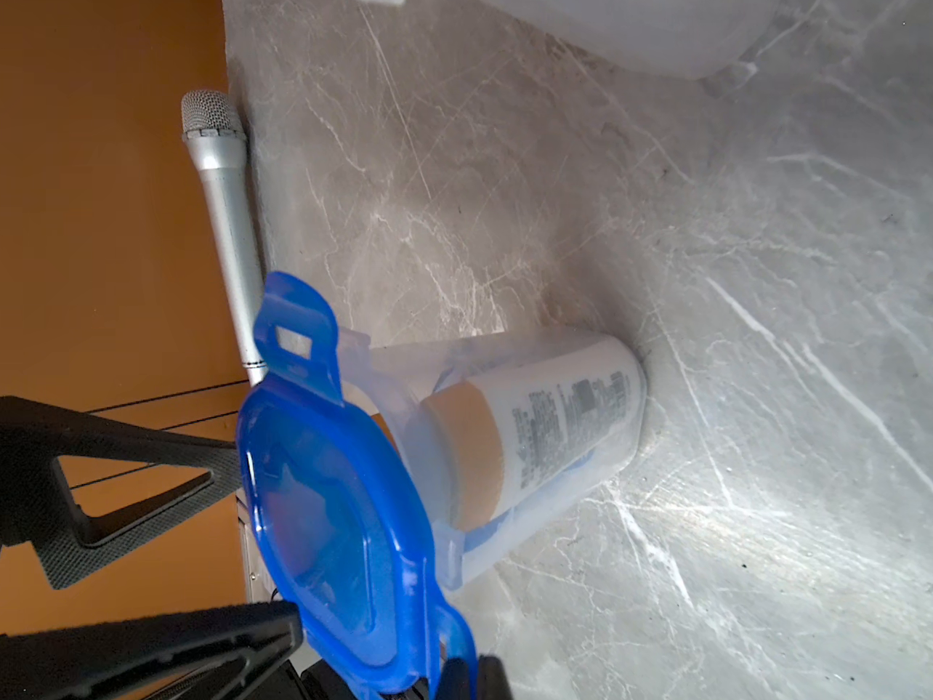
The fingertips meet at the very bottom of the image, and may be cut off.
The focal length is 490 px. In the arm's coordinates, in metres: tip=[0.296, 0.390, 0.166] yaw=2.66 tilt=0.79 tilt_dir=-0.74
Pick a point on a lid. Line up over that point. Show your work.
Lid: pixel (339, 523)
Spot straight below the gripper: (734, 462)
Gap right in the picture ≈ -0.050 m
Gap up in the picture ≈ 0.012 m (measured parallel to the ground, though from here the point appears below the landing spot)
Picture right, in the arm's axes = (cos(yaw), sin(yaw)) = (cos(2.66), sin(2.66)) = (-0.886, 0.463)
Picture up, in the arm's axes = (-sin(yaw), cos(yaw)) = (-0.463, -0.886)
Move = gap right × picture right + gap up × picture up = -0.050 × (-0.886, 0.463) + 0.012 × (-0.463, -0.886) = (0.039, -0.034) m
Target = tip + move = (0.296, 0.390) + (0.039, -0.034) = (0.335, 0.356) m
Distance to move = √(0.039² + (-0.034)²) = 0.052 m
Lined up before the move (within 0.02 m)? 0.052 ≥ 0.02, so no
